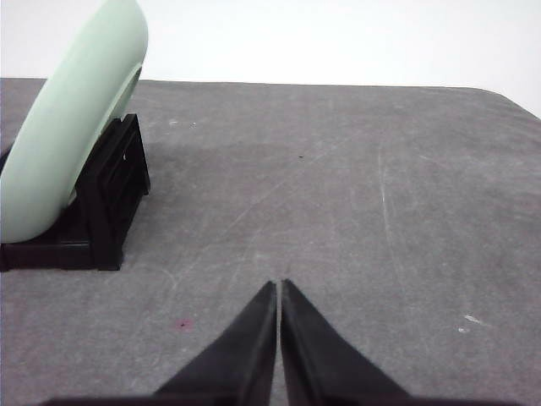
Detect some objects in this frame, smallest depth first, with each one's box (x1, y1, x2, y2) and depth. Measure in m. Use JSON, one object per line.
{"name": "light green plate", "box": [0, 0, 148, 243], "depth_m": 0.213}
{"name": "black rack", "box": [0, 114, 150, 272], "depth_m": 0.271}

